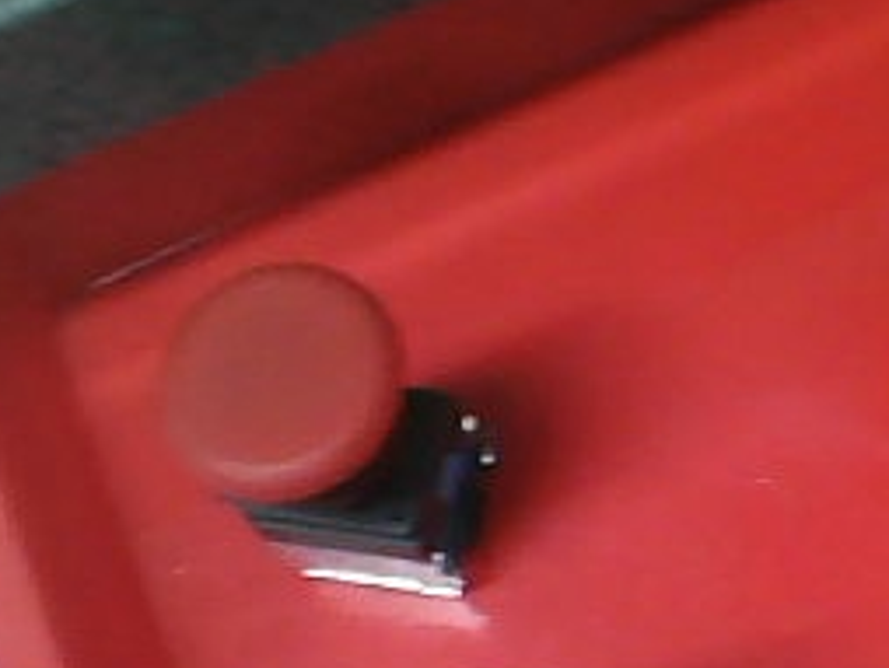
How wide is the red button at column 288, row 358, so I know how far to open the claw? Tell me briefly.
The span of the red button at column 288, row 358 from edge to edge is 3.6cm.
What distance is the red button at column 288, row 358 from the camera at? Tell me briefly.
In this image, the depth of the red button at column 288, row 358 is roughly 26.2cm.
